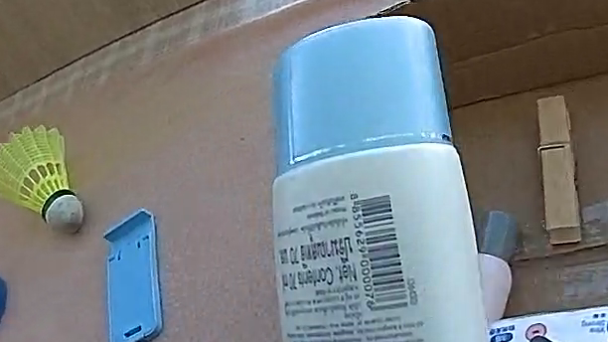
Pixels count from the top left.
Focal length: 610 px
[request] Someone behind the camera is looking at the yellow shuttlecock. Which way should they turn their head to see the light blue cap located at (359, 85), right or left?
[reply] right
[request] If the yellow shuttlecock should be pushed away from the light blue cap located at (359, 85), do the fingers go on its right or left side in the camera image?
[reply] right
